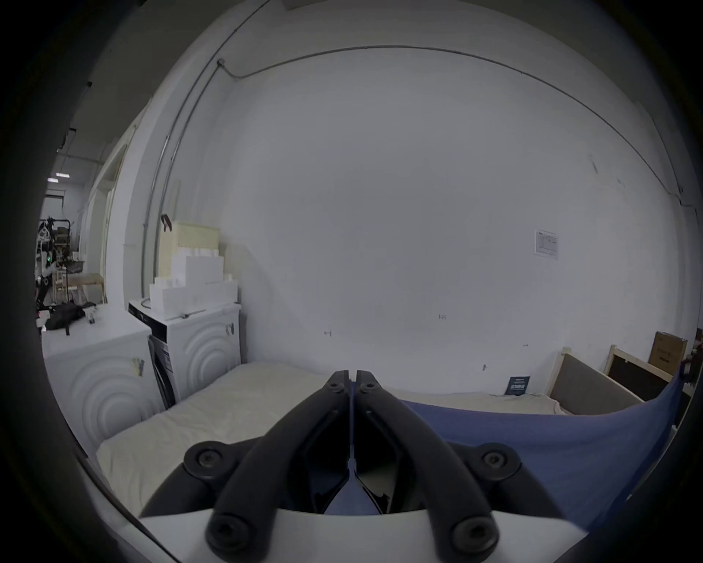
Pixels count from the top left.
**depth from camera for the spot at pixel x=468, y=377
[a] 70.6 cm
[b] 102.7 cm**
[b]

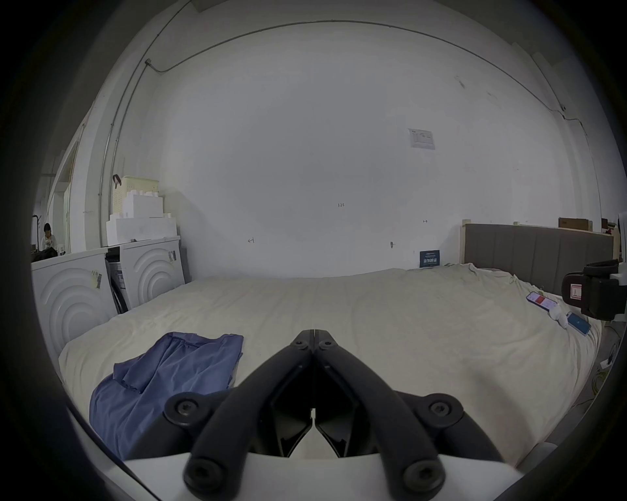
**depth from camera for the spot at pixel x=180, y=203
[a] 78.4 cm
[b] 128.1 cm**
[b]

